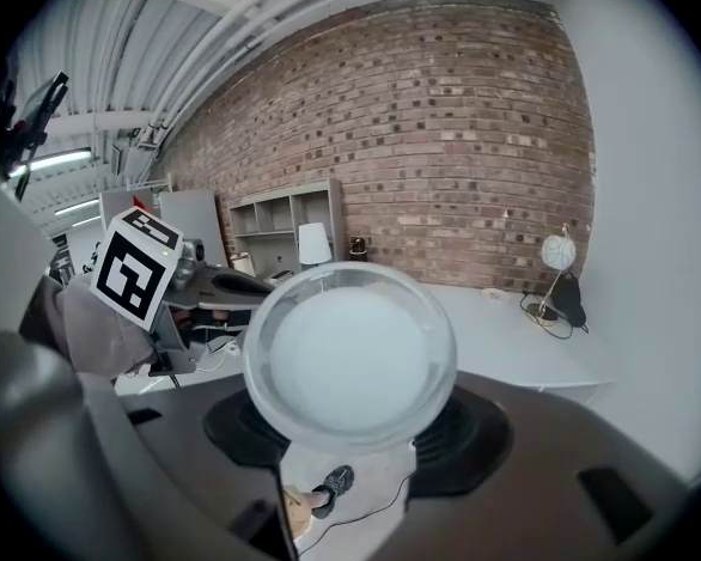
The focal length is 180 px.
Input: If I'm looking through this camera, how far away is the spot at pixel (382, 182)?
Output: roughly 85.0 centimetres
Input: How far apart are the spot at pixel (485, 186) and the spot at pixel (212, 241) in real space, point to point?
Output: roughly 198.6 centimetres
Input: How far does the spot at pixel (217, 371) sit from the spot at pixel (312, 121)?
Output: roughly 200.9 centimetres
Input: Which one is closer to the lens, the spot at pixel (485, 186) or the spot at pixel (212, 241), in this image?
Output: the spot at pixel (485, 186)
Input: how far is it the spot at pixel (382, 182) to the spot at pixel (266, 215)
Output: roughly 79.6 centimetres
